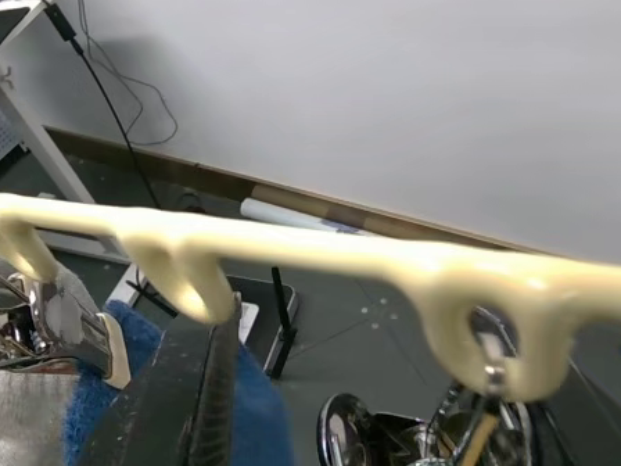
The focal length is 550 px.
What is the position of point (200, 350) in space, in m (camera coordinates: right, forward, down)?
(-0.015, 0.073, 0.016)

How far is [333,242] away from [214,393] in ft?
0.085

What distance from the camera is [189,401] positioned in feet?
0.217

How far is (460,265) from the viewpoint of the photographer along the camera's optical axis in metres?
0.061

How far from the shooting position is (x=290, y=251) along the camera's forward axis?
6.5cm

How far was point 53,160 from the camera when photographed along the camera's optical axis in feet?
3.445

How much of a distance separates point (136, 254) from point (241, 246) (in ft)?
0.054

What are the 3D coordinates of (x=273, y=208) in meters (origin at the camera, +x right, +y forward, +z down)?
(-0.092, 1.338, -0.057)

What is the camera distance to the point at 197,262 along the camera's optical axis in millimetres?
71

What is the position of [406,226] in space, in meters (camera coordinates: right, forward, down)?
(0.211, 1.195, -0.012)

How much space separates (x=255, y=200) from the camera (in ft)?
4.530

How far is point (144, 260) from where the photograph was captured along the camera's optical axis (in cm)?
7.3

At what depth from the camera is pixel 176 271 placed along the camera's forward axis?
2.88 inches

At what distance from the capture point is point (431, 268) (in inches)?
2.39
